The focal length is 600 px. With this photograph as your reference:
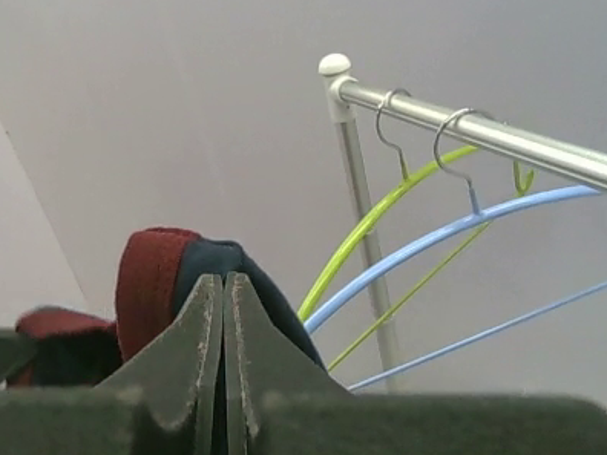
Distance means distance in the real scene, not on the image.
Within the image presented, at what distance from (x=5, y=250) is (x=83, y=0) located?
45.1 cm

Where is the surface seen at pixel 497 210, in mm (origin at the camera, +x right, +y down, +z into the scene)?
(141, -13, 463)

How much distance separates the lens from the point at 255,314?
112mm

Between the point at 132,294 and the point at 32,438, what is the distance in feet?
0.436

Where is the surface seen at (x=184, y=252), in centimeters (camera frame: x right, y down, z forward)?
(-3.2, 0.7, 15.8)

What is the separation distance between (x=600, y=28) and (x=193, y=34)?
0.466m

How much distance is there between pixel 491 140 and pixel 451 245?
1.383 ft

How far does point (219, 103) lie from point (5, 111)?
1.372 feet

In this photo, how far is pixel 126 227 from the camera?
1.012 meters

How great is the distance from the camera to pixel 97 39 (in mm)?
834

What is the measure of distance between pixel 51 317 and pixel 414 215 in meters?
0.538

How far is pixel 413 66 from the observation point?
70.4 centimetres

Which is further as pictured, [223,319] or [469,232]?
[469,232]

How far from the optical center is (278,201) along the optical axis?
34.37 inches

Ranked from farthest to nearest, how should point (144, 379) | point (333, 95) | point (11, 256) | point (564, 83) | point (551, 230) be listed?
point (11, 256)
point (551, 230)
point (564, 83)
point (333, 95)
point (144, 379)

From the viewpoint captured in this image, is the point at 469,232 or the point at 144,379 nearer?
the point at 144,379

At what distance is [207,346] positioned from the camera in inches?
3.75

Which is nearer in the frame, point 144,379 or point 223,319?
point 144,379

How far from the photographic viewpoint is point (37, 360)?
34.7cm

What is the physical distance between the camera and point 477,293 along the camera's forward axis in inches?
32.63

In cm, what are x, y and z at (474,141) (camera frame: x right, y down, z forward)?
(10.9, -5.6, 40.4)

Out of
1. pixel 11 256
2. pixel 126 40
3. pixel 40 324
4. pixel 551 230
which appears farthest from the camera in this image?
pixel 11 256

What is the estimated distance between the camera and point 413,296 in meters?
0.864
